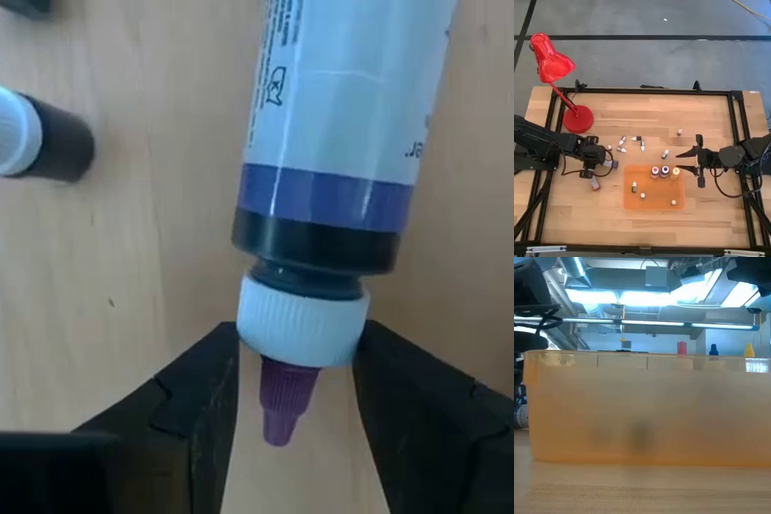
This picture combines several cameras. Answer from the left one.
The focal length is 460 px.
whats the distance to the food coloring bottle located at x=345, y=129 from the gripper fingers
Approx. 0.053 m

